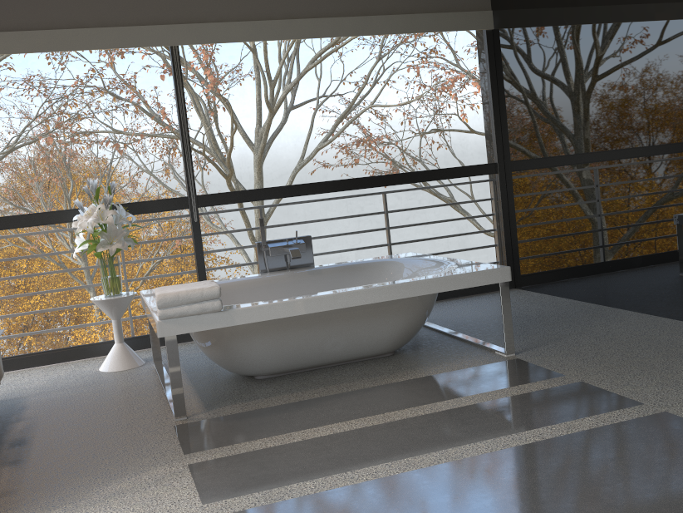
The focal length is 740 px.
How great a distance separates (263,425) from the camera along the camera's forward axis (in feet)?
11.2

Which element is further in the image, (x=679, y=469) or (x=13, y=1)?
(x=13, y=1)

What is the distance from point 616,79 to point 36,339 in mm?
49550

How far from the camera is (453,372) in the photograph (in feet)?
13.1

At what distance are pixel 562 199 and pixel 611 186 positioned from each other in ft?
1.80

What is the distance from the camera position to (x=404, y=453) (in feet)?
9.55

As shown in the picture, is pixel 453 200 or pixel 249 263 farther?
pixel 453 200

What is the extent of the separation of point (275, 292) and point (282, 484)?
2238 mm

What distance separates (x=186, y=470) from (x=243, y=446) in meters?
0.29

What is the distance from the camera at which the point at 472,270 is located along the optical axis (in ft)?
13.6

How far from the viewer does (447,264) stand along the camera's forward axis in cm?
456

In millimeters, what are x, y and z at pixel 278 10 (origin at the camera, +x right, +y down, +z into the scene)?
(-476, -1865, 5526)

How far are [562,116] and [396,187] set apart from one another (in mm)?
2577

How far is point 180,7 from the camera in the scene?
5.29 metres

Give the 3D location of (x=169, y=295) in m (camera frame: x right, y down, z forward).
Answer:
(-0.83, 0.19, 3.54)

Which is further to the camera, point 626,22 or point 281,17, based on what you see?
point 281,17

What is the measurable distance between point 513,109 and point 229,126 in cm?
275

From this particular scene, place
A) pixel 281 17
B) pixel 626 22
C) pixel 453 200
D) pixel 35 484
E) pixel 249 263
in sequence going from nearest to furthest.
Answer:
pixel 35 484 → pixel 626 22 → pixel 281 17 → pixel 249 263 → pixel 453 200

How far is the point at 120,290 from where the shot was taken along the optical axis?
485 centimetres

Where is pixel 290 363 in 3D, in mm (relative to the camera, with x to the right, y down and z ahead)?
(-289, 603, 4158)

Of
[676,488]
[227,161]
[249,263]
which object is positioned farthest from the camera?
[227,161]

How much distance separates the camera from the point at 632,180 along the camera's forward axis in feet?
15.8

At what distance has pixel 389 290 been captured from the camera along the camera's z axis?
12.9ft
